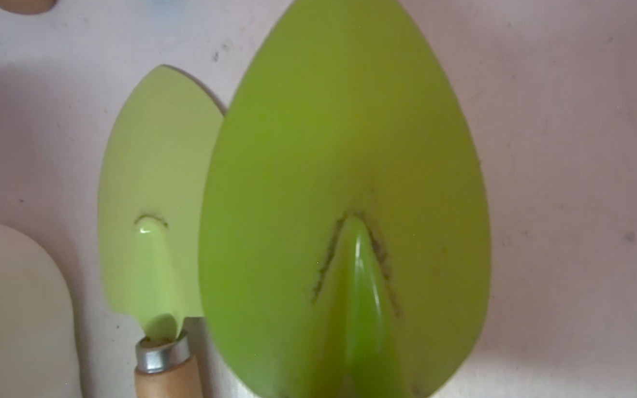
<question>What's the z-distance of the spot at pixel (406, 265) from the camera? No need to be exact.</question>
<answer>69 mm</answer>
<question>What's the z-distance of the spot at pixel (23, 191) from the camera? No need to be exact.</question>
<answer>172 mm</answer>
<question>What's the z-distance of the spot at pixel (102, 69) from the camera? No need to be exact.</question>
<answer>156 mm</answer>
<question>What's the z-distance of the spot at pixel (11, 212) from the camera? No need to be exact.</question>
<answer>176 mm</answer>
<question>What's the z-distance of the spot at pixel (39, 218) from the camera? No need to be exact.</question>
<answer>170 mm</answer>
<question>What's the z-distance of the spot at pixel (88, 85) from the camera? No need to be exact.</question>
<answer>158 mm</answer>
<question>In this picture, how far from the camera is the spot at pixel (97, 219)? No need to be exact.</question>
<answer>151 mm</answer>
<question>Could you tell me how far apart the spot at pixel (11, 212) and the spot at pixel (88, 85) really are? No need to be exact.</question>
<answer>76 mm</answer>
